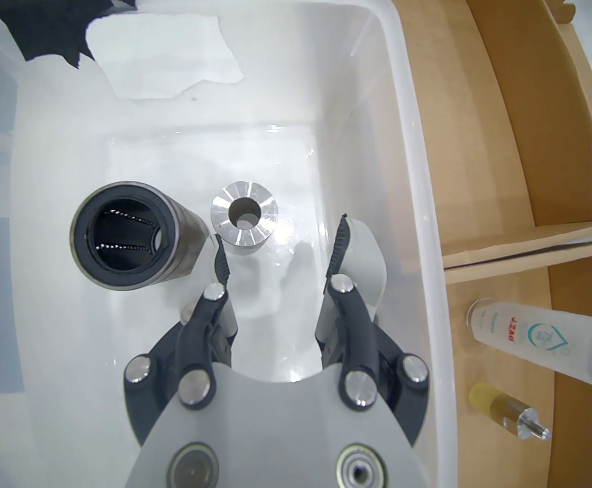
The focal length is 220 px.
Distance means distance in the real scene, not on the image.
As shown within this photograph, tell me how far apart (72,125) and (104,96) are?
0.040 metres

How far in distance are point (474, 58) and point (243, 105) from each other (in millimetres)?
256

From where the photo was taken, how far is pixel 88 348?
14.6cm

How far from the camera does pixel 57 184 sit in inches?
5.40

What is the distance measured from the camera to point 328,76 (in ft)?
0.453

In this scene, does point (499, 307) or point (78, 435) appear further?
point (499, 307)

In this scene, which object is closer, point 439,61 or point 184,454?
point 184,454

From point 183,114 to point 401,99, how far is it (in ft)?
0.482

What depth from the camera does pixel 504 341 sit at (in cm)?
14.9

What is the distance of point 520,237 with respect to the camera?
196 millimetres

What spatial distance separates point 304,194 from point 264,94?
0.252ft

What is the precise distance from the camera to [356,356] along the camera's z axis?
0.063m

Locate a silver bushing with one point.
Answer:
(245,218)

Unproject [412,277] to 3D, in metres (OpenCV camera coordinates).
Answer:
(0.053, 0.019, 0.091)

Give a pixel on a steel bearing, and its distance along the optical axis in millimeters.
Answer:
(125, 233), 125 millimeters

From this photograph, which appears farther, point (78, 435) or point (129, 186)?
point (78, 435)

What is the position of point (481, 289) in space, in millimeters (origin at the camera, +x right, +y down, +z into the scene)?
(177, 52, 187)

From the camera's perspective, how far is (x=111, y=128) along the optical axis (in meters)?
0.163

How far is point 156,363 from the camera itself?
66 mm
